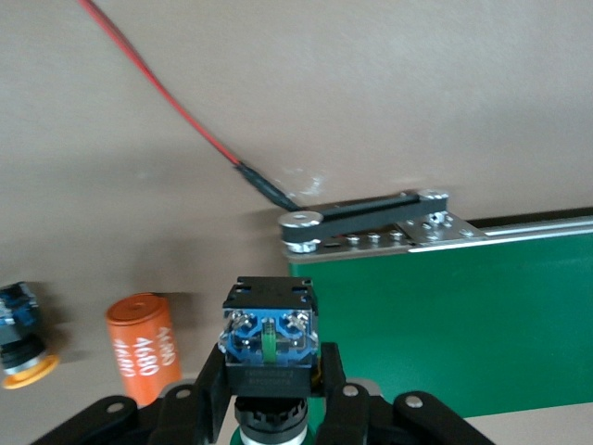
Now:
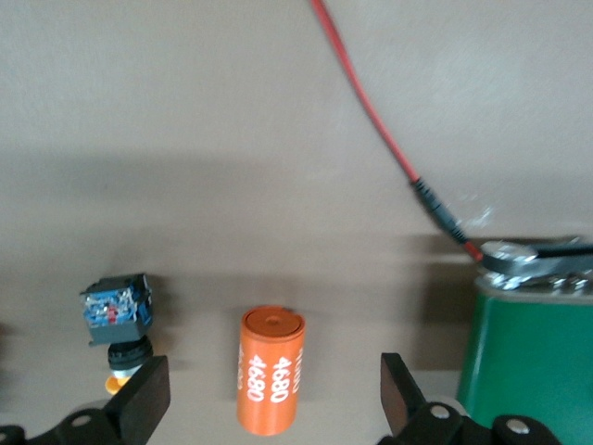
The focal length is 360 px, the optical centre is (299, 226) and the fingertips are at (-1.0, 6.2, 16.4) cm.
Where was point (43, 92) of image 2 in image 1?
out of view
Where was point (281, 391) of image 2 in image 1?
[149, 366]
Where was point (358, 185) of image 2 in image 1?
[187, 176]
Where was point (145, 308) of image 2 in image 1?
[27, 311]
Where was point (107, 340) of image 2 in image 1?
out of view
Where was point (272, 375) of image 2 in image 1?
[135, 353]
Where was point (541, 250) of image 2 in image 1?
[328, 214]
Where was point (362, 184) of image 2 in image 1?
[191, 174]
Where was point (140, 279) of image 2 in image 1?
[17, 287]
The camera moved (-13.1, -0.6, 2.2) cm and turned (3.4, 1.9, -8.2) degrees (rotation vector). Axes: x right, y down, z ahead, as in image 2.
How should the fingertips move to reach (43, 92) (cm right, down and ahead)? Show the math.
In image 1: out of view, so can't triangulate
Depth ≈ 22.6 cm
Right of the camera ≈ -16.3 cm
Down from the camera ≈ -8.5 cm
From the fingertips = (right, down, depth) − fingertips = (-16.3, -8.5, 22.6) − (-1.0, 6.2, 16.4) = (-15.3, -14.7, 6.2) cm
Would the fingertips close on that exact spot? no
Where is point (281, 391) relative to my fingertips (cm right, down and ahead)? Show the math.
In image 1: (149, 366)
Lens distortion: small
With the camera's turn undone = (149, 366) rotated by (-3.4, -1.9, 8.2) degrees = (110, 369)
Shift in x = 110 − 281 = -171 px
Pixels from centre = 110 − 299 = -189 px
Depth = (focal length × move right − pixels from centre × move ahead) / shift = (360 × (-13.1) − (-189) × 2.2) / (-171) = (-4716 − (-415.8)) / (-171) = -4300.2 / (-171) = 25.1 cm
Right of the camera = (x − centre x) × depth / focal length = (281 − 299) × 25.1 / 360 = -1.3 cm
Down from the camera = (y − centre y) × depth / focal length = (391 − 226) × 25.1 / 360 = 11.5 cm
From the fingertips = (right, down, depth) − fingertips = (-1.3, 11.5, 25.1) − (-1.0, 6.2, 16.4) = (-0.3, 5.3, 8.7) cm
Would the fingertips close on that exact spot? no
